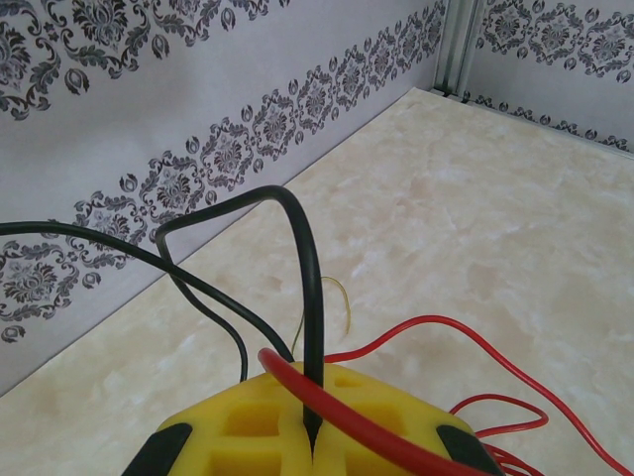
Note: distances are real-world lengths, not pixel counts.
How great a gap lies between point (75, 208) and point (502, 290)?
13.06 inches

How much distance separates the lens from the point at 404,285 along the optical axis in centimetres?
33.0

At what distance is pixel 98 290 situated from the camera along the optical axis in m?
0.308

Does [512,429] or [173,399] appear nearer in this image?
[512,429]

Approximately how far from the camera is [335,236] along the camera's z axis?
1.219 feet

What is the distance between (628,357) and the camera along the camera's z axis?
27.9 centimetres

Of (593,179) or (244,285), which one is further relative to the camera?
(593,179)

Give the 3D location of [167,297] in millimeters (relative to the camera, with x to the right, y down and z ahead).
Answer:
(-122, 49, 334)

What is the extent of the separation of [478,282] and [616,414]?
12.4cm

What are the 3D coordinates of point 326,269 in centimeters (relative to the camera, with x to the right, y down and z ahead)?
(1.4, 2.5, 34.6)

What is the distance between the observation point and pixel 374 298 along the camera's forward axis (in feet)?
1.059

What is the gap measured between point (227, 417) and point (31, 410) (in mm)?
291

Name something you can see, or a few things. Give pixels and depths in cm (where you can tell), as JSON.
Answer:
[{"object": "patterned back wall", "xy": [149, 109], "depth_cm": 27.2}, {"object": "kinked black cable", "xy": [309, 298]}]

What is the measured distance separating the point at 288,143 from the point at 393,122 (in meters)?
0.165

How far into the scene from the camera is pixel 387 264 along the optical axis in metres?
0.346

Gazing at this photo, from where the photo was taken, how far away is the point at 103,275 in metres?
0.305

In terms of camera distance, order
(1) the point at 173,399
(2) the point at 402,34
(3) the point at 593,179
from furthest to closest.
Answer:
(2) the point at 402,34 > (3) the point at 593,179 > (1) the point at 173,399

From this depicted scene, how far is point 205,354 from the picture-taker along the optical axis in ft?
0.975
